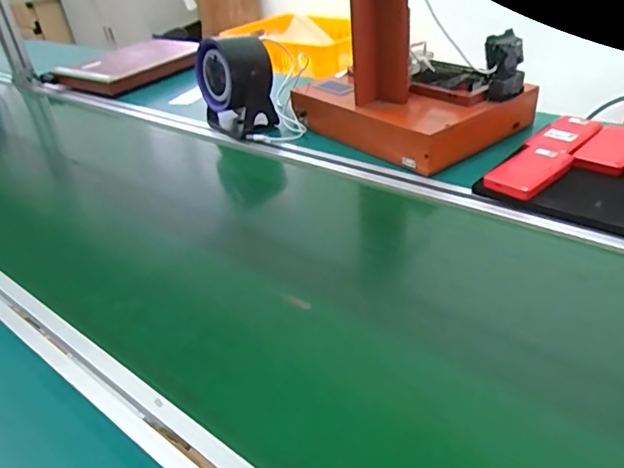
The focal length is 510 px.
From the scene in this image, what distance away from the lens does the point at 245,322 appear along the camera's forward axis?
65.8cm

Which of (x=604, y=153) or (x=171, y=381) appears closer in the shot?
(x=171, y=381)

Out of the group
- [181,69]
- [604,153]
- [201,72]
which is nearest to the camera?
[604,153]

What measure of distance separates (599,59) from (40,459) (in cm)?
206.5

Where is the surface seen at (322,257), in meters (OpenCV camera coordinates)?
(0.019, 0.044, 0.977)

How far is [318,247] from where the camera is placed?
3.210ft

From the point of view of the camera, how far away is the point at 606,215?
1.908 ft

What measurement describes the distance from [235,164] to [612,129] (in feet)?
2.085

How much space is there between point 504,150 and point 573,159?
0.411 feet

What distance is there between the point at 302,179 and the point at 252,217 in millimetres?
124

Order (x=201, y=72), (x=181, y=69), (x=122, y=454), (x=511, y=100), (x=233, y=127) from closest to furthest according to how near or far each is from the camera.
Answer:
(x=122, y=454) → (x=511, y=100) → (x=201, y=72) → (x=233, y=127) → (x=181, y=69)

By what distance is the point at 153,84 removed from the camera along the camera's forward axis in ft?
4.381

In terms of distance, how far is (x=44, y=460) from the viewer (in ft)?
1.310

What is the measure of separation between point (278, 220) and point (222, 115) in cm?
23.1

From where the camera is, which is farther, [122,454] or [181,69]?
[181,69]

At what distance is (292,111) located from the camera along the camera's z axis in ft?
3.086

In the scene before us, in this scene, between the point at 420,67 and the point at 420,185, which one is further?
the point at 420,67

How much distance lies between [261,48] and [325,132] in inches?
7.10

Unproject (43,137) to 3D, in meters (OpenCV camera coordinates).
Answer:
(-0.819, -0.296, 1.560)

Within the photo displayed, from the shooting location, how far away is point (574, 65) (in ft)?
6.046

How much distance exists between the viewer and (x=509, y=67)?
747 millimetres

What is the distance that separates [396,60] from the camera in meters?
0.778

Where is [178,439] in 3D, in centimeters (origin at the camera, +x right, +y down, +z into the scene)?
(-10.7, 16.5, 41.2)
